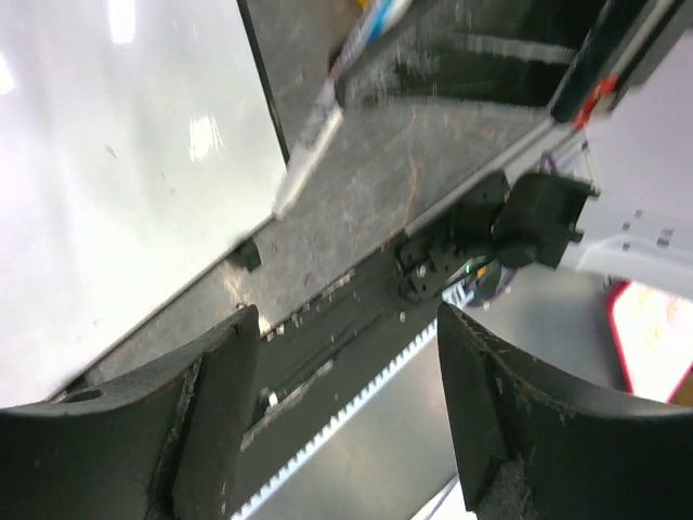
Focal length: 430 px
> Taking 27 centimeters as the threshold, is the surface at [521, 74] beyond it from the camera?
No.
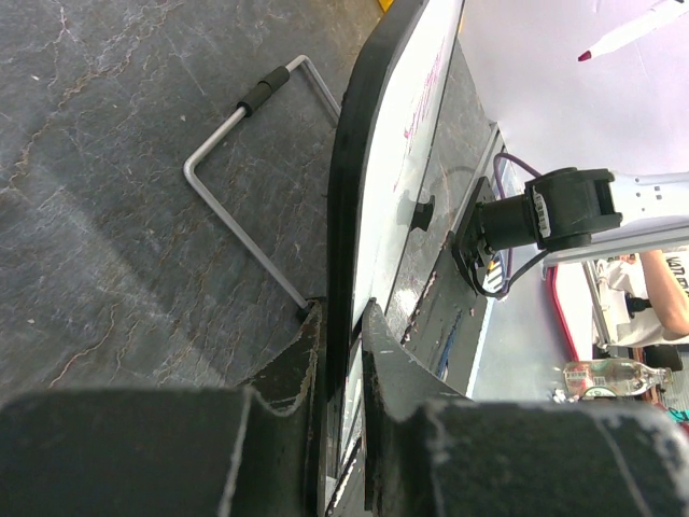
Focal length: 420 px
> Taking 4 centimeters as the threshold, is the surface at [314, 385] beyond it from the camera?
Yes.
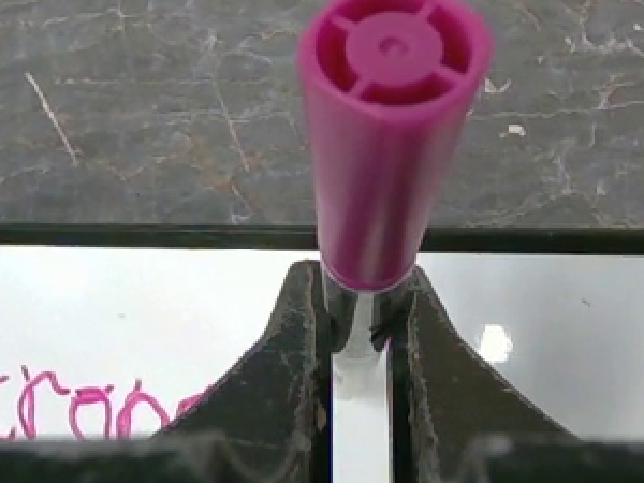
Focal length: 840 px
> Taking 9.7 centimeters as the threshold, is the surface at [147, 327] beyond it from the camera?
Yes.
